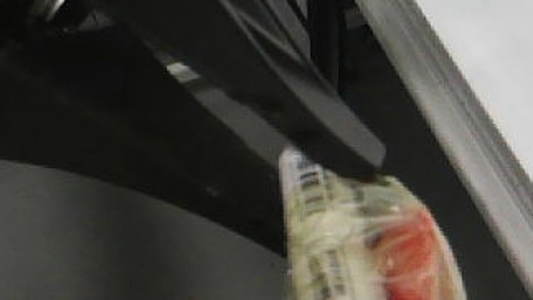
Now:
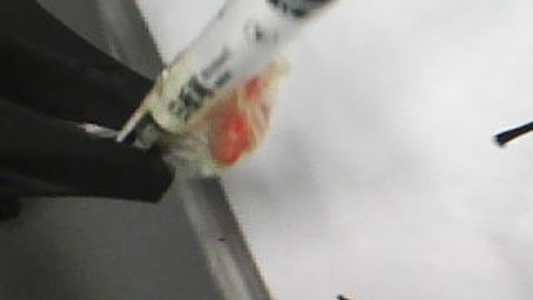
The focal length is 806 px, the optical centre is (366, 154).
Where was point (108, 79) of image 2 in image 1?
moved
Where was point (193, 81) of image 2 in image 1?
moved
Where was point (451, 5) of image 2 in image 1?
out of view
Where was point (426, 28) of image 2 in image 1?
out of view
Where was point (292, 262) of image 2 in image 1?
out of view
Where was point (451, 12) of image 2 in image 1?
out of view
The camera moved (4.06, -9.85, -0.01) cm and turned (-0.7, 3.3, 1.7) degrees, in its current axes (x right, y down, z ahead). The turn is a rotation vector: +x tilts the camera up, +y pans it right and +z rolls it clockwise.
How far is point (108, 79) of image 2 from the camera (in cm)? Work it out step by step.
Match in image 1: it moved, so can't triangulate
Depth ≈ 21.2 cm
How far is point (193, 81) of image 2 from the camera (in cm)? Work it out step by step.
Match in image 1: it moved, so can't triangulate
Depth ≈ 17.8 cm
